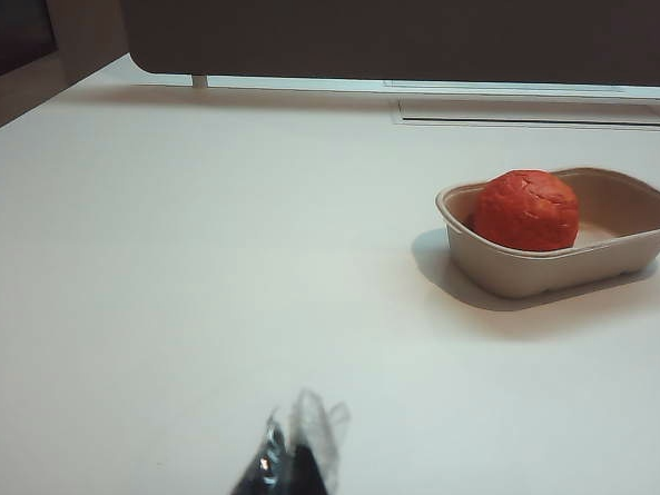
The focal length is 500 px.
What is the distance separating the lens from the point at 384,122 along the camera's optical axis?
0.694 m

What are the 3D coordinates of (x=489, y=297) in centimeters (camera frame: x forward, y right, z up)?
(36.3, 11.5, -3.6)

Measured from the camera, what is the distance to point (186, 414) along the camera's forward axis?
275 mm

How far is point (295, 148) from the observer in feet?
1.999

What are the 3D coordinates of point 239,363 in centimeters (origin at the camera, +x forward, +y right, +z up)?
(30.8, -5.5, -7.0)

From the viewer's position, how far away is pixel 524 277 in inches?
13.31

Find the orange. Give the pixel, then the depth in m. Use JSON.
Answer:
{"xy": [526, 208], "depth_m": 0.348}

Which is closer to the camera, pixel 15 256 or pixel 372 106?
pixel 15 256

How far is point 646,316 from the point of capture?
347 mm

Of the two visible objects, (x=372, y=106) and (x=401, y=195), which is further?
(x=372, y=106)

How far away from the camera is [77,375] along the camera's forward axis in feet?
0.982

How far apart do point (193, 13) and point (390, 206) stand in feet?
1.616

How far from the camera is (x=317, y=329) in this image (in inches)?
13.12

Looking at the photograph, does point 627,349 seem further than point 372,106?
No

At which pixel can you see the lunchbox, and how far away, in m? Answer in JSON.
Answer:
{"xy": [627, 241], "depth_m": 0.342}

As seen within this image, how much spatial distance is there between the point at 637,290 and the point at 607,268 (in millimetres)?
34

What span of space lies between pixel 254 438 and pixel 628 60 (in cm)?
80.4

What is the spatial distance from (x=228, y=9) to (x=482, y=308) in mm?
621

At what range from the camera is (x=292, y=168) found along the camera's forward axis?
56.0 centimetres
